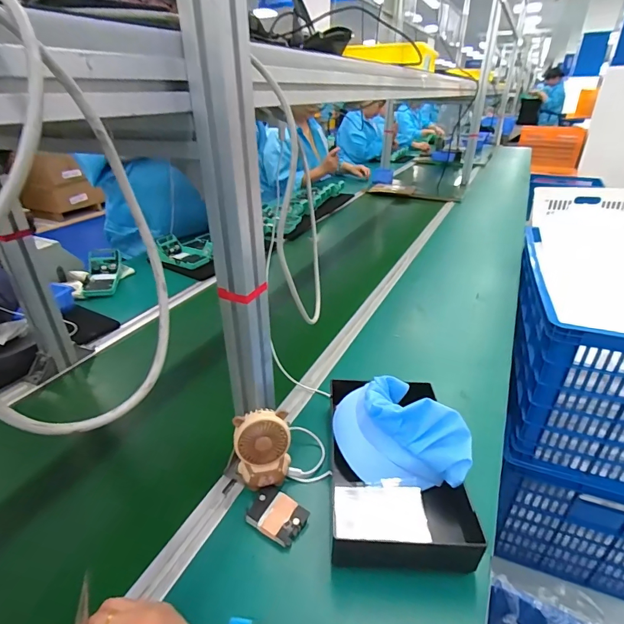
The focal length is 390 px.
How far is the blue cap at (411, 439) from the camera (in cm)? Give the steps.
Edges: (333, 432), (470, 432)
Physical size ≈ 19.2 cm
Size in the image = 470 − 333 = 137 px
Distance from the camera = focal length × physical size / size in the image = 390 × 19.2 / 137 = 54.7 cm
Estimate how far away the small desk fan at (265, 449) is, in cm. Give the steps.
Edges: (261, 408), (261, 488)
Physical size ≈ 10.1 cm
Size in the image = 488 − 408 = 80 px
Distance from the camera = focal length × physical size / size in the image = 390 × 10.1 / 80 = 49.2 cm
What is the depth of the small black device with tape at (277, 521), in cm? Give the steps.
Edges: (254, 498), (301, 532)
Physical size ≈ 7.1 cm
Size in the image = √((301 − 254)² + (532 − 498)²) = 58 px
Distance from the camera = focal length × physical size / size in the image = 390 × 7.1 / 58 = 47.7 cm
